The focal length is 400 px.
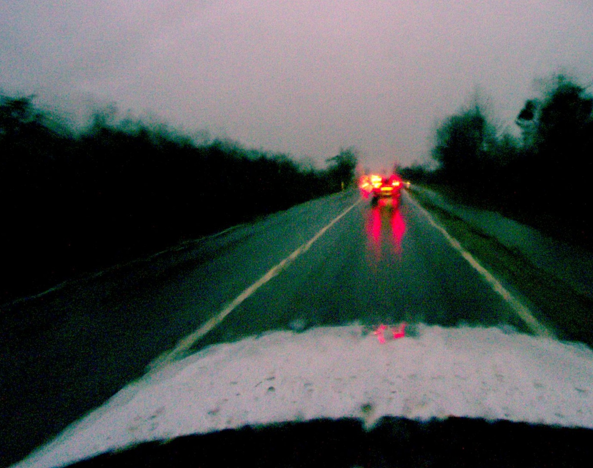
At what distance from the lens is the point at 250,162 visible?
37.8 meters

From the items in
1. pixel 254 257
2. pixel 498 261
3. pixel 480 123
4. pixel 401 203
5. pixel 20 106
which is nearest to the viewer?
pixel 498 261

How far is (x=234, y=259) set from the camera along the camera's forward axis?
843 centimetres

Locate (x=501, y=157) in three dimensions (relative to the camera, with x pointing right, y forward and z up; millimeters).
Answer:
(21097, 37765, 7504)

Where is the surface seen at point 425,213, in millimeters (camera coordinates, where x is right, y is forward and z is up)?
(5171, 15578, 737)

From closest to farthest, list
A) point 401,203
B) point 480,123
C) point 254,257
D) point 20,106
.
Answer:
point 254,257 → point 401,203 → point 20,106 → point 480,123

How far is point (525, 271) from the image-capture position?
6.30m

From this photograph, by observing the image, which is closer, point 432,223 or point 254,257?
point 254,257

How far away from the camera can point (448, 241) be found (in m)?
9.21

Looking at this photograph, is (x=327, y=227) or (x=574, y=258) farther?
(x=327, y=227)

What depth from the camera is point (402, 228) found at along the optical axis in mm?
20345

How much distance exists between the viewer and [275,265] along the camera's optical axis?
23.6 feet

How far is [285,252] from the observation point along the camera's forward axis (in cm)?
815

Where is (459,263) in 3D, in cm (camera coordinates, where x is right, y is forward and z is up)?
(275, 652, -53)

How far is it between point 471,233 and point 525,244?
6.30ft

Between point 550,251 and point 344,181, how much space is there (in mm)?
44233

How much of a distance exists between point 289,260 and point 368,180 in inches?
539

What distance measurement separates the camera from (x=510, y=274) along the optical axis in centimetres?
604

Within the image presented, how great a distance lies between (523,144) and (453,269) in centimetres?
2885

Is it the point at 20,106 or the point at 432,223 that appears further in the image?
the point at 20,106

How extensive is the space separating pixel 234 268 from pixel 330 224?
582cm

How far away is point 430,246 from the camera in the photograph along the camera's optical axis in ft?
26.9

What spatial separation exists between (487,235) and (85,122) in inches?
1079
